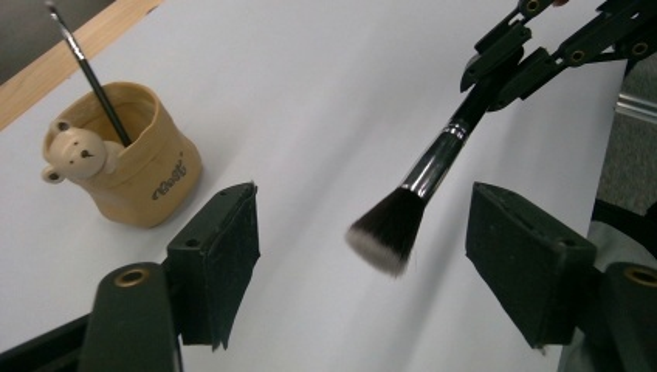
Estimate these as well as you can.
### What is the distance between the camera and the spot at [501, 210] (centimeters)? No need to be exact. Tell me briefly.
Depth: 9 cm.

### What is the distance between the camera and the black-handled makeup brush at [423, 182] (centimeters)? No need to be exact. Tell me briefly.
Depth: 13 cm.

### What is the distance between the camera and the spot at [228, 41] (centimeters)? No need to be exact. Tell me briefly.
Depth: 37 cm.

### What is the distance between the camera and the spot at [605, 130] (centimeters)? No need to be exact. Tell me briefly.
Depth: 28 cm.

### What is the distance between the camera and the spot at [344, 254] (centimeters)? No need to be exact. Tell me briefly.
Depth: 25 cm.

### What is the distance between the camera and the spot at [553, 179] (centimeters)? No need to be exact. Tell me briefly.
Depth: 27 cm.

